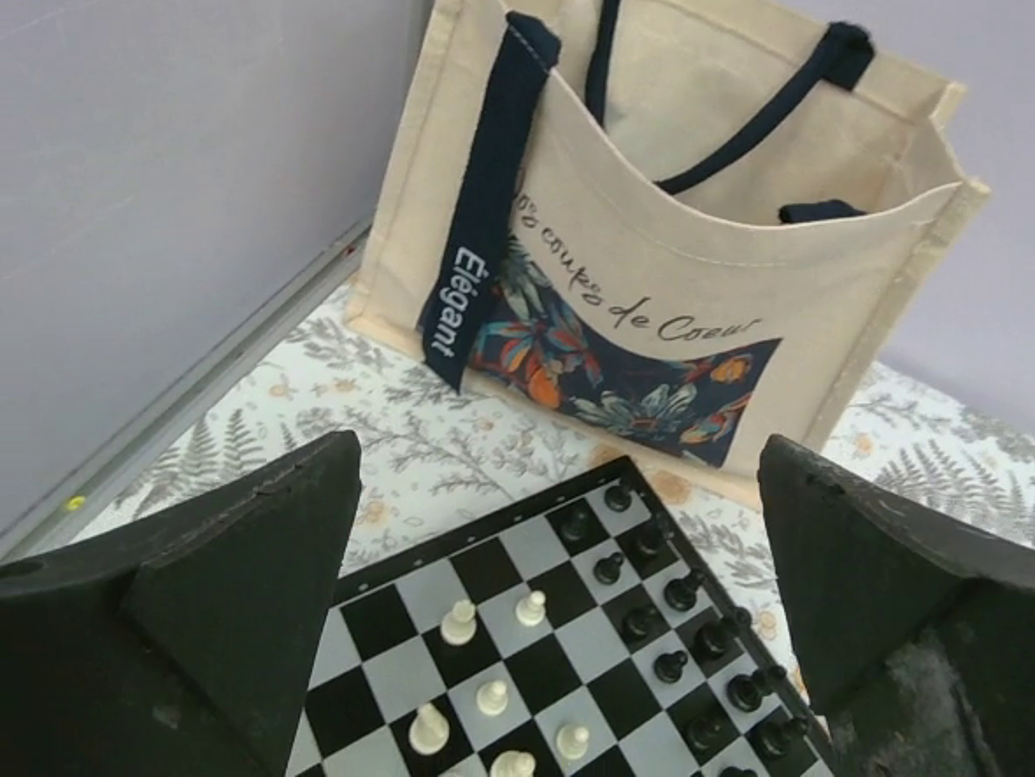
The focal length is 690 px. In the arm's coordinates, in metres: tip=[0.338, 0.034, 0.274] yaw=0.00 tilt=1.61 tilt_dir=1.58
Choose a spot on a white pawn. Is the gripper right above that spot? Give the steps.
White pawn: at (458, 627)
Spot straight below the gripper: (430, 737)
Gap right in the picture ≈ 0.007 m
Gap up in the picture ≈ 0.053 m
Picture right, in the arm's axes = (cos(yaw), sin(yaw)) = (cos(0.00), sin(0.00)) = (1.000, 0.000)
Picture up, in the arm's axes = (-sin(yaw), cos(yaw)) = (0.000, 1.000)
Move = gap right × picture right + gap up × picture up = 0.007 × (1.000, 0.000) + 0.053 × (0.000, 1.000) = (0.007, 0.053) m
Target = tip + move = (0.338, 0.034) + (0.007, 0.053) = (0.345, 0.087) m
Length of the move = √(0.007² + 0.053²) = 0.053 m
Lined up (within 0.02 m)? 0.053 ≥ 0.02, so no
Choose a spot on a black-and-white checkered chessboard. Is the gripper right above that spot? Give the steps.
Black-and-white checkered chessboard: at (383, 662)
Spot straight below the gripper: (430, 737)
Gap right in the picture ≈ -0.028 m
Gap up in the picture ≈ 0.034 m
Picture right, in the arm's axes = (cos(yaw), sin(yaw)) = (cos(0.00), sin(0.00)) = (1.000, 0.000)
Picture up, in the arm's axes = (-sin(yaw), cos(yaw)) = (0.000, 1.000)
Move = gap right × picture right + gap up × picture up = -0.028 × (1.000, 0.000) + 0.034 × (0.000, 1.000) = (-0.028, 0.034) m
Target = tip + move = (0.338, 0.034) + (-0.028, 0.034) = (0.310, 0.068) m
Length of the move = √((-0.028)² + 0.034²) = 0.044 m
Lined up (within 0.02 m)? 0.044 ≥ 0.02, so no
